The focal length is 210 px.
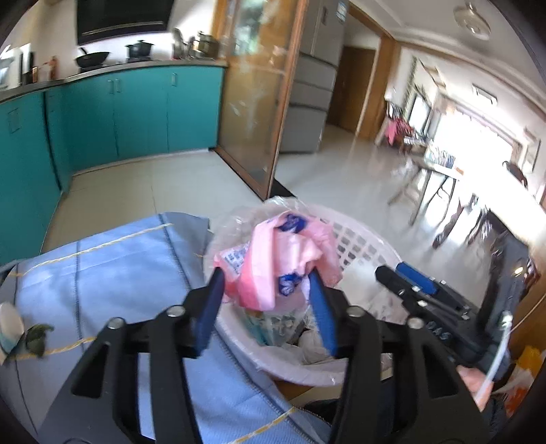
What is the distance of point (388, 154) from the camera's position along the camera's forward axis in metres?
3.081

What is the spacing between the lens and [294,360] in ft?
0.488

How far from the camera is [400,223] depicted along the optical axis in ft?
4.353

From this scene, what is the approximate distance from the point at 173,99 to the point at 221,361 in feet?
5.264

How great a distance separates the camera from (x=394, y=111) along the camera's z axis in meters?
3.199

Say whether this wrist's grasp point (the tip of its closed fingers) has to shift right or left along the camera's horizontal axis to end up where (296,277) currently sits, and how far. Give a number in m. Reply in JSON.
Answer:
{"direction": "right", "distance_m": 0.019}

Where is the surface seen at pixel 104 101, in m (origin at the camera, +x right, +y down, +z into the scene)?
(-1.102, -0.811, 0.946)

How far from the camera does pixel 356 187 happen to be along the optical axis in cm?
165.6

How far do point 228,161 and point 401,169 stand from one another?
247.2 cm

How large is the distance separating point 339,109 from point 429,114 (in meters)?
2.350

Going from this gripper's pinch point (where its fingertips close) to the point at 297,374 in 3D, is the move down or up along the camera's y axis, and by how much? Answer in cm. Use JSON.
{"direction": "down", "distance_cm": 8.6}

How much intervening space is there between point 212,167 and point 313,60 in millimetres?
1300

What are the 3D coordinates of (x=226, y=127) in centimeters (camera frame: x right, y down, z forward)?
(-29.4, -70.8, 147.9)

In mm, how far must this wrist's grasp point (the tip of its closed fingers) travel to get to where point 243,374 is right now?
116

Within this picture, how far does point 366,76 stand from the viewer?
3.048m

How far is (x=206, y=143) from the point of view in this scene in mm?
1622

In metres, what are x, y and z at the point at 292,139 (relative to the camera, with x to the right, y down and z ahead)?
(0.263, -0.751, 1.864)

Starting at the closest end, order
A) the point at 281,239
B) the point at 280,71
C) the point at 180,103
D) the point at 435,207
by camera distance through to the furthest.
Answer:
1. the point at 281,239
2. the point at 280,71
3. the point at 180,103
4. the point at 435,207

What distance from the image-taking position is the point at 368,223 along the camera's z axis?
1258 millimetres

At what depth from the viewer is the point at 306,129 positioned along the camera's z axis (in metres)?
1.871

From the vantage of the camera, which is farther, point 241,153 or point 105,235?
point 241,153

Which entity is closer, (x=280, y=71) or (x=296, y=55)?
(x=296, y=55)

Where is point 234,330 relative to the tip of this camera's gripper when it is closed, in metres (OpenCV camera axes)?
(-0.025, 0.056, 0.023)

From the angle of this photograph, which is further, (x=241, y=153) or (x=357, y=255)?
(x=241, y=153)

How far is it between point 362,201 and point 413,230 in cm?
46.7

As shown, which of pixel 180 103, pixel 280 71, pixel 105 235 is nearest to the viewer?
pixel 105 235

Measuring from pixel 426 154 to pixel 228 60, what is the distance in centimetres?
452.8
